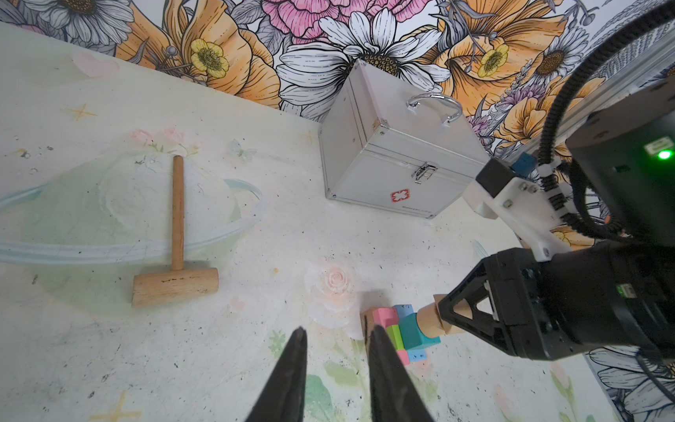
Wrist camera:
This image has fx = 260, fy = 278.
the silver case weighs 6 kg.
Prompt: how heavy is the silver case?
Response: 6 kg

Prompt: The point at [628, 85] is how far from the camera?
Response: It's roughly 23.2 in from the lens.

Prompt: Tell me how far into the scene the point at [325, 189] sits, measured from the camera.
Response: 18.1 in.

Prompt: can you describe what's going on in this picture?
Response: a black robot gripper is at a small cluster of colorful blocks on a pale painted table, with a wooden mallet and a silver case nearby and a floral pattern behind.

Prompt: From the camera, how far is the point at [327, 249]?
Response: It's roughly 15.8 in from the lens.

Prompt: Is the distance from the camera to the point located at [399, 195] greater than the distance to the silver case located at [396, 149]? Answer yes or no.
Response: Yes.

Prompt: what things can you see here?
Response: a wooden mallet, a silver case, some colorful blocks, a black robot arm with a gripper, and a floral backdrop.

